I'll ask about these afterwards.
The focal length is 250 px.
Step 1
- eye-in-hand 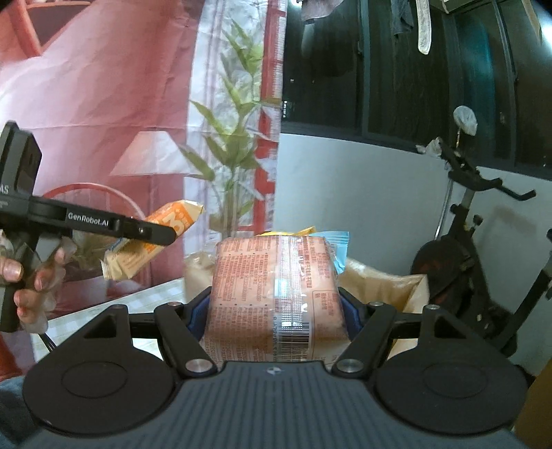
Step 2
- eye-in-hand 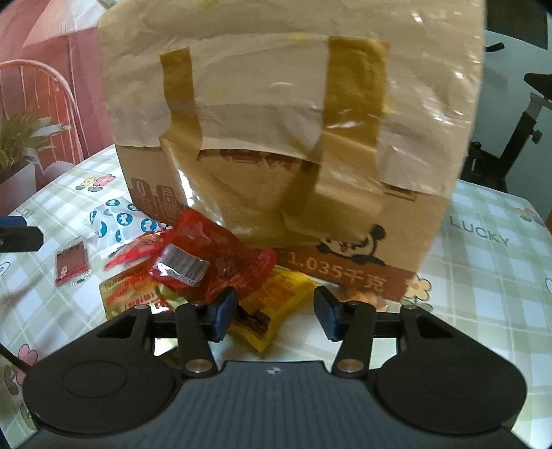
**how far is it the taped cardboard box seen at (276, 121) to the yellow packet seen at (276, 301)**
110 mm

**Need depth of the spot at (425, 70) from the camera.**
81 mm

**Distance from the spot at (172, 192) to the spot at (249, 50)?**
140 mm

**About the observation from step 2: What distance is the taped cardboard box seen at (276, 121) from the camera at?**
127 mm

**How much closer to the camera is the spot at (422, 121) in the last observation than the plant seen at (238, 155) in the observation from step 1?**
719 mm

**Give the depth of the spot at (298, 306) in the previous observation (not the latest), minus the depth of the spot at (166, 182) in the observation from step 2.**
-93 mm

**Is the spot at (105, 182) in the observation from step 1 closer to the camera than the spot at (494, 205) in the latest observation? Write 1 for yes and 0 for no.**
0

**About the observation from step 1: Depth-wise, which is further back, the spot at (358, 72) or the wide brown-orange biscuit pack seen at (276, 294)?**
the spot at (358, 72)

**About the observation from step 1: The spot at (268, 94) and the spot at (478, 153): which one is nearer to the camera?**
the spot at (268, 94)

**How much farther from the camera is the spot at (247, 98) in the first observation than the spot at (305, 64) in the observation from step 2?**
675 mm

